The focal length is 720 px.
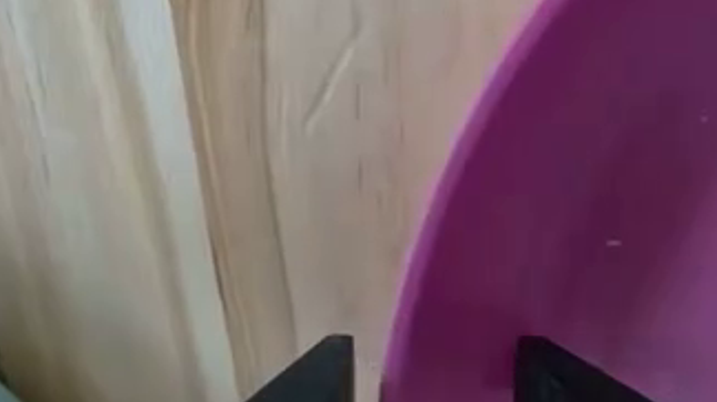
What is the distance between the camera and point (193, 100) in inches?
4.48

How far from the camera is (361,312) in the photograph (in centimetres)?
11.9

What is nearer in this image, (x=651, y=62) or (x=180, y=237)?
(x=651, y=62)

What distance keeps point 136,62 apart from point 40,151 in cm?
2.3

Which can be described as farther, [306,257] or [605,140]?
[306,257]

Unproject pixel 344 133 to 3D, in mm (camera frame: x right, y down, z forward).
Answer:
(-2, -10, 112)

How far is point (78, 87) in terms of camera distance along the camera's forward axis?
0.116 meters

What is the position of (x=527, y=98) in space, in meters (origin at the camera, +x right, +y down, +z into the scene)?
(0.021, -0.012, 0.087)

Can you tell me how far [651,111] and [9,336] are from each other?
0.114m

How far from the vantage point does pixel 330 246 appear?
0.383ft

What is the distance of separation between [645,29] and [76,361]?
0.355 feet

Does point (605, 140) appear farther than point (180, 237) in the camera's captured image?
No

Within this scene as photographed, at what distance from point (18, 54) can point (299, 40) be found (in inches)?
1.79

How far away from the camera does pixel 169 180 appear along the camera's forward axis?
4.63 inches

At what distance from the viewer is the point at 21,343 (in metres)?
0.130

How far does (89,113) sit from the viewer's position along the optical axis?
117 mm

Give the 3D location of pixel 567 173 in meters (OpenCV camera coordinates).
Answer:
(0.029, -0.004, 0.098)

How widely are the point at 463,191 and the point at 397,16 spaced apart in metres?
0.032

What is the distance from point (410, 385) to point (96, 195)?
0.062 m

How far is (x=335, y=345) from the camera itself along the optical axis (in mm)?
98

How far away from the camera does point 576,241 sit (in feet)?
0.338
